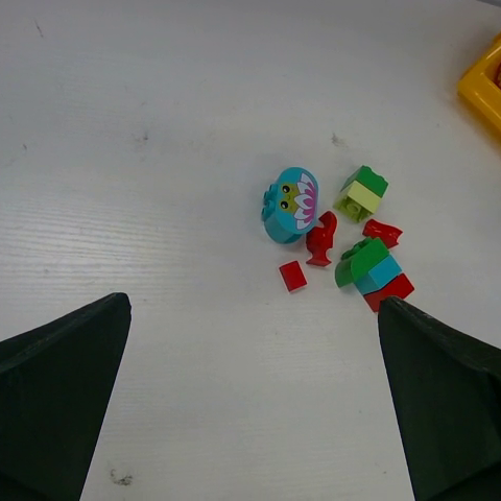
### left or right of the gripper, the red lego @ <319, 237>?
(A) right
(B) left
(A) right

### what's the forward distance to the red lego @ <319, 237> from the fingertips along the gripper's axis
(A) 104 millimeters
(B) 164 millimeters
(B) 164 millimeters

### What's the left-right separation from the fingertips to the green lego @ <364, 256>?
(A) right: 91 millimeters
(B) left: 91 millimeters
(A) right: 91 millimeters

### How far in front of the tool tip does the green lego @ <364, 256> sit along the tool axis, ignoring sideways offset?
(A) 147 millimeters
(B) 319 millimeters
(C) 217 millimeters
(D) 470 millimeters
(A) 147 millimeters

